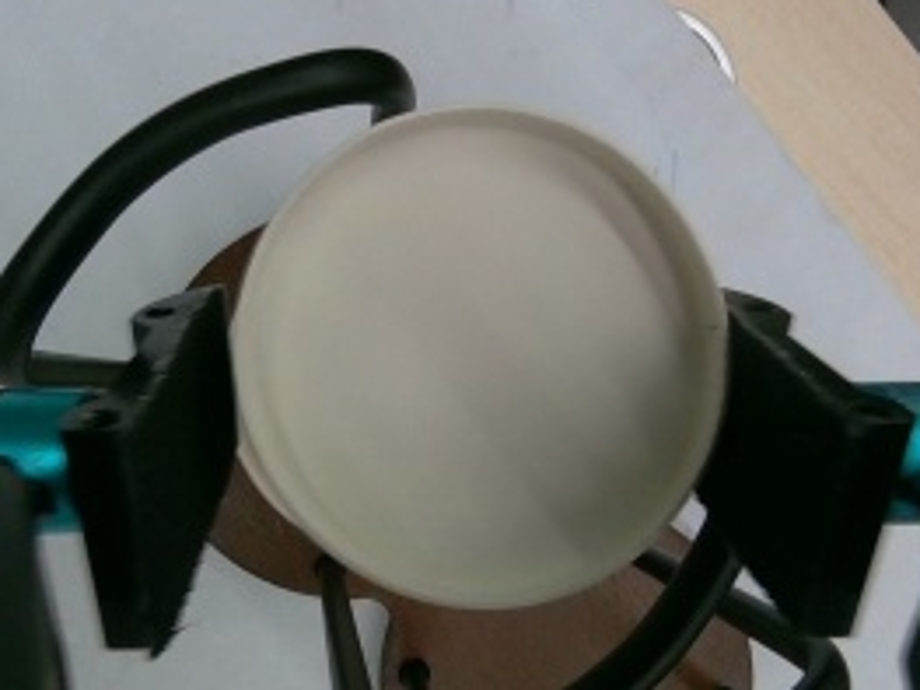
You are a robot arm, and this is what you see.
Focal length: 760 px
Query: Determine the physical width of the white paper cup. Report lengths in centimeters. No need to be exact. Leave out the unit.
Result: 6
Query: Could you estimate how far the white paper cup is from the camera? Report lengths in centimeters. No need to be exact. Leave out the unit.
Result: 9
